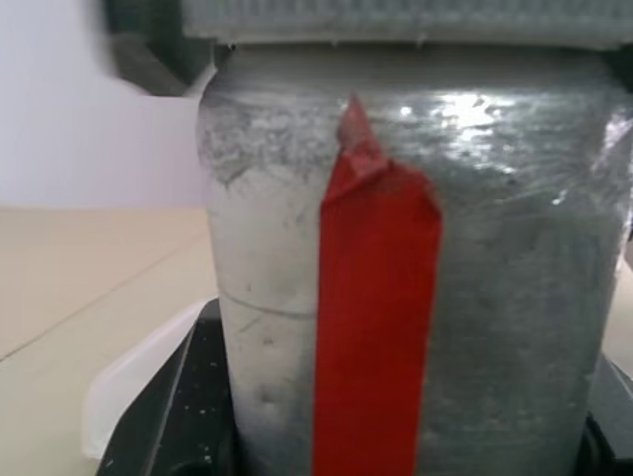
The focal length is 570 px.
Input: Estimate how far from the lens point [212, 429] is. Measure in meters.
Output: 0.060 meters
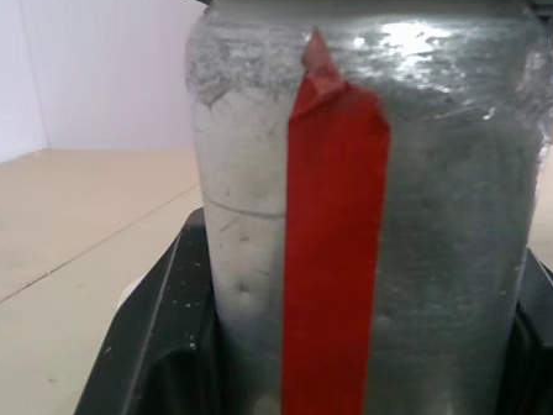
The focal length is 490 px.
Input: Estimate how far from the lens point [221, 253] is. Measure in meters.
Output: 0.062 meters
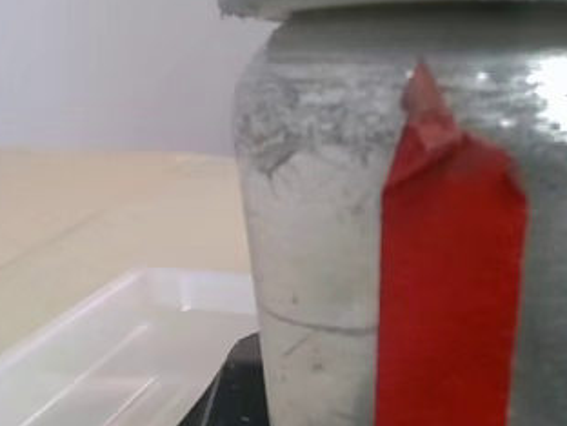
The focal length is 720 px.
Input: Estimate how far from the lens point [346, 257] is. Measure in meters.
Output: 0.060 meters
